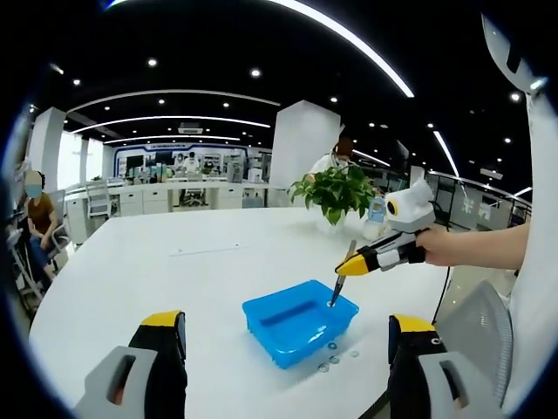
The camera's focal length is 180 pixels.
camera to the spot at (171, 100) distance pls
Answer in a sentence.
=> The range from the camera to the spot at (171, 100) is 2.719 m.
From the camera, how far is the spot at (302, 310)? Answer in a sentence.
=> The spot at (302, 310) has a depth from the camera of 0.339 m.
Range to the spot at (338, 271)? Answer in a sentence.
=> Seen from the camera, the spot at (338, 271) lies at a depth of 0.269 m.
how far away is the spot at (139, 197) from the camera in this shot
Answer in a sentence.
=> From the look of it, the spot at (139, 197) is 1.870 m from the camera.
